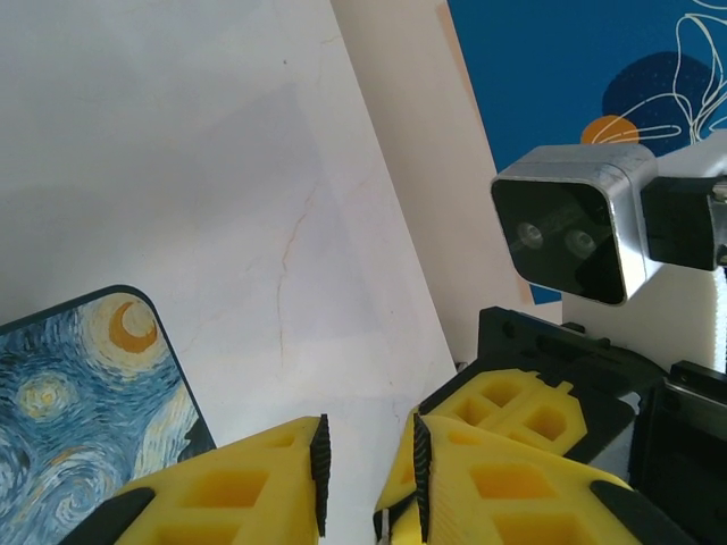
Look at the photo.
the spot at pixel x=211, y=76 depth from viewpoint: 0.345 m
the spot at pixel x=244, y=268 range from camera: 0.334 m
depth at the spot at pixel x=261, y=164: 0.374 m
